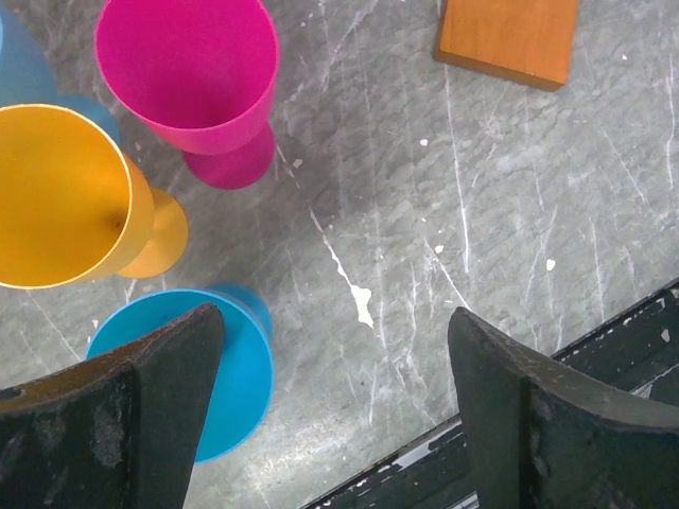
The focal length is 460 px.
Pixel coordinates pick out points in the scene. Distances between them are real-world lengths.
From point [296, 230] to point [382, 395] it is 0.157 meters.
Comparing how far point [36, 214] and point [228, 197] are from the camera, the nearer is point [36, 214].
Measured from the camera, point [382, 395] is 0.387 meters away.
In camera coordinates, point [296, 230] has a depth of 0.386 meters.
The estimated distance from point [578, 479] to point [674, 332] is 0.459 meters.
